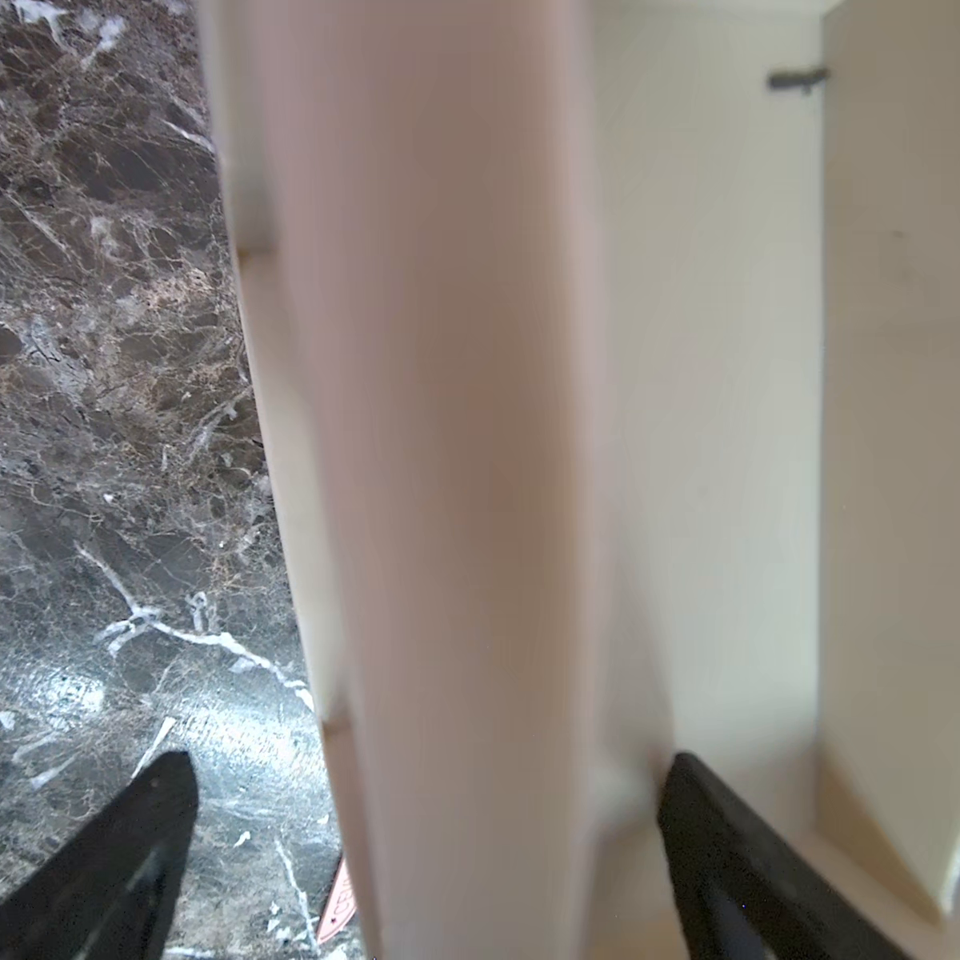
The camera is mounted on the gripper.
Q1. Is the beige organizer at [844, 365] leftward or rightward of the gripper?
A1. right

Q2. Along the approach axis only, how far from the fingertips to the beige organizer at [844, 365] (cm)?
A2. about 2.6 centimetres

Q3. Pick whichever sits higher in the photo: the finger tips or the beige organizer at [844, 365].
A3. the beige organizer at [844, 365]

